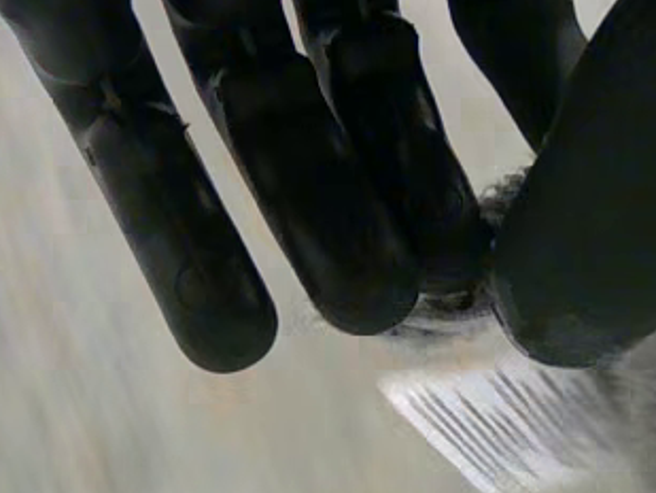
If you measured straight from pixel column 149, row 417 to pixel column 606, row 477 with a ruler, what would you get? Looks like 29cm.
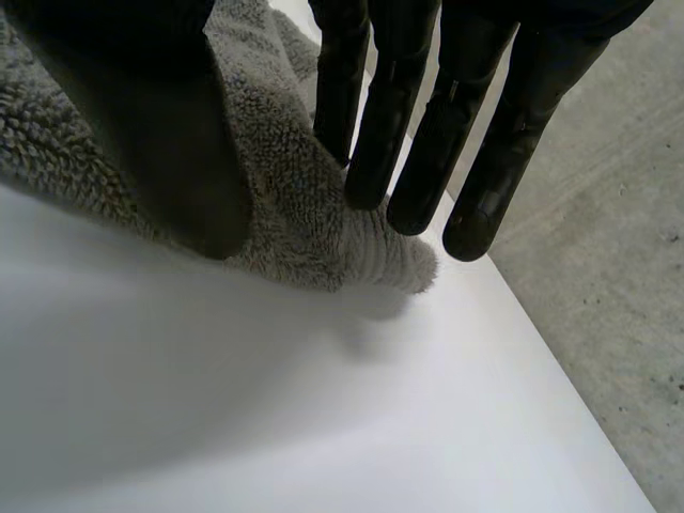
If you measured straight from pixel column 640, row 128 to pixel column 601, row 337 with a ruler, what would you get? Looks like 22cm.
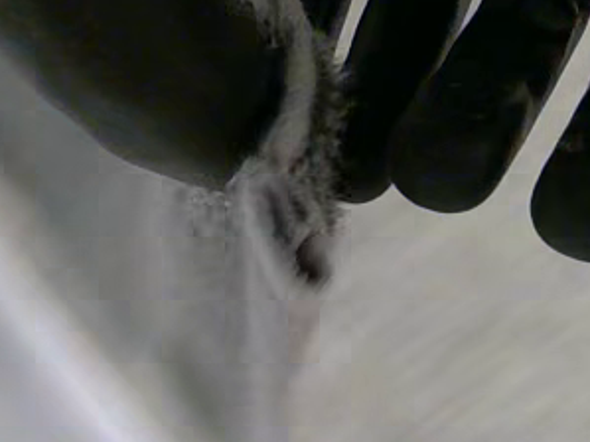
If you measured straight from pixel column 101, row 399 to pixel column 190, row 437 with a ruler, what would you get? Looks like 8cm.
